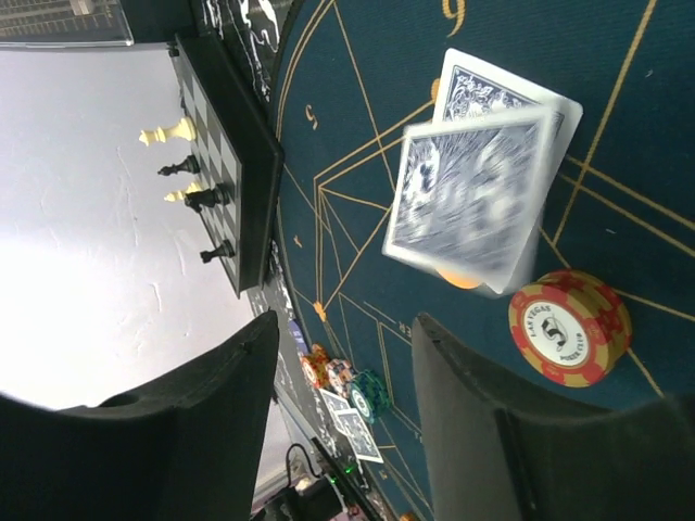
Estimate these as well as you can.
1. How far into the scene is the mat @ (358, 141), counting from the camera? Use millimeters.
255 mm
2. Give a pixel on the chessboard, and its distance along the optical axis in millimeters.
(222, 164), 410 mm
3. Pixel (614, 63) to the blurred card @ (466, 202), how far? Use millimeters.
73 mm
4. Give me the range from the camera to the red chip @ (570, 326). Use millimeters.
145 mm
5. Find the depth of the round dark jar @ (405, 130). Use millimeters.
can't see any round dark jar
